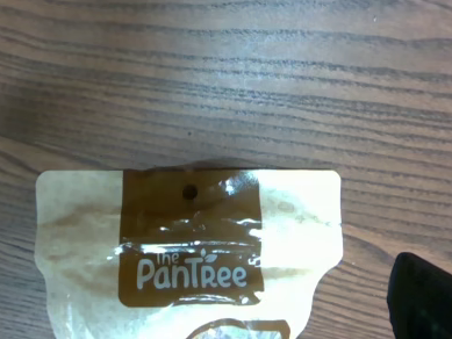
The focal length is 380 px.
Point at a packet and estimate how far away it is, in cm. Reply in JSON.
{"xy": [185, 255], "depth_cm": 18.6}
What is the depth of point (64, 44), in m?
0.18
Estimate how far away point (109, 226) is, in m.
0.19
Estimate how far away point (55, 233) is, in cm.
19.8
